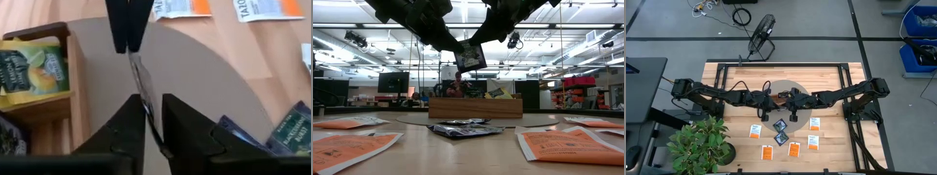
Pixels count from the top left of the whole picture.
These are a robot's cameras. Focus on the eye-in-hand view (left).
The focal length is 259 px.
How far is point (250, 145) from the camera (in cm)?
6.3
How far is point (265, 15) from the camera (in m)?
0.338
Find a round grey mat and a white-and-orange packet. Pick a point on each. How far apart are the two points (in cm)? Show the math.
Round grey mat: pixel (208, 79), depth: about 29.0 cm
White-and-orange packet: pixel (266, 2), depth: about 35.1 cm
Difference across the image: about 14.1 cm
Depth difference = 35.1 - 29.0 = 6.1 cm
Straight-line distance = sqrt(difference across the image^2 + depth difference^2) = sqrt(14.1^2 + 6.1^2) = 15.4 cm
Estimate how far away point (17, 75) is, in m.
0.242
